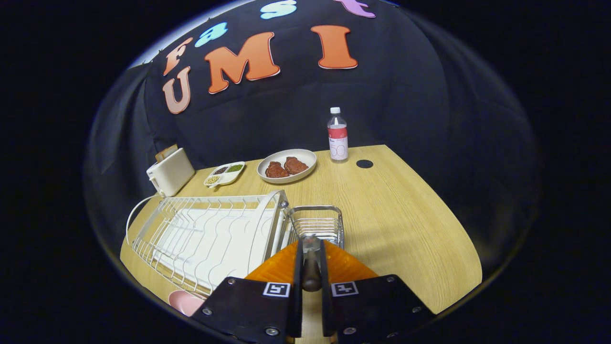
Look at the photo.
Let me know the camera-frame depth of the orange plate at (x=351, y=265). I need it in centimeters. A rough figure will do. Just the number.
9
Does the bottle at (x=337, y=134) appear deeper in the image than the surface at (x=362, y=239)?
Yes
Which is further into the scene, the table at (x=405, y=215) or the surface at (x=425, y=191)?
surface at (x=425, y=191)
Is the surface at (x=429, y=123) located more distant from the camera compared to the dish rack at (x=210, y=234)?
Yes
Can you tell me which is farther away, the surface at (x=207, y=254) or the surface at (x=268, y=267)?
surface at (x=207, y=254)
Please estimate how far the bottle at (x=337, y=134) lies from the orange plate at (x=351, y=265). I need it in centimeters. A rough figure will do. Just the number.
39
